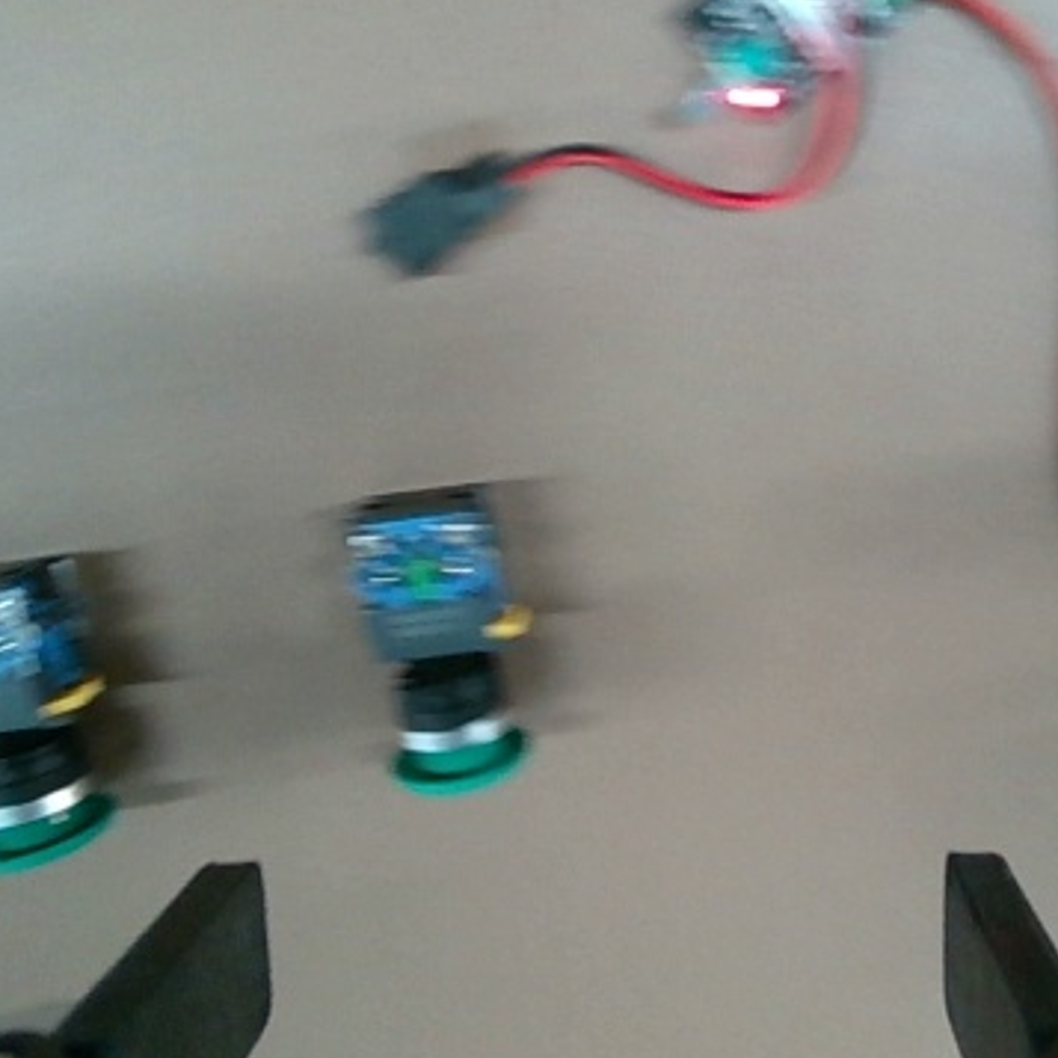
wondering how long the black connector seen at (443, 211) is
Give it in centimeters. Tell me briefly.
Around 3.8 cm long.
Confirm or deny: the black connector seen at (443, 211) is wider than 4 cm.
no
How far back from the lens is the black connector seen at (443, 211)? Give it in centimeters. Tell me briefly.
The black connector seen at (443, 211) sits about 28.7 cm away.
